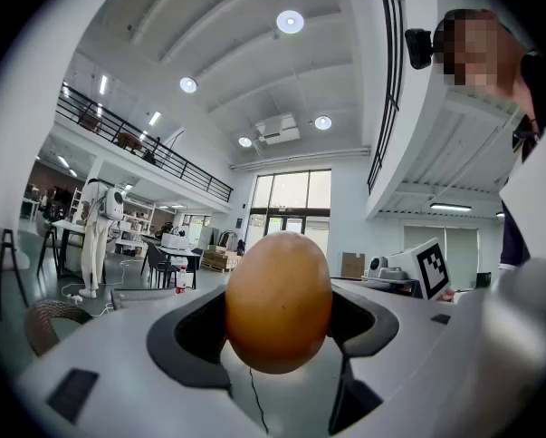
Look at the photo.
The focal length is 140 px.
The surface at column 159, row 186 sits 147.1 inches from the camera.
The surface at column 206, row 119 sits 174.5 inches from the camera.
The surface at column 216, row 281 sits 120.7 inches from the camera.
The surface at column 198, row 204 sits 212.5 inches from the camera.
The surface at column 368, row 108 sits 96.3 inches from the camera.
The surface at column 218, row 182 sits 223.1 inches from the camera.
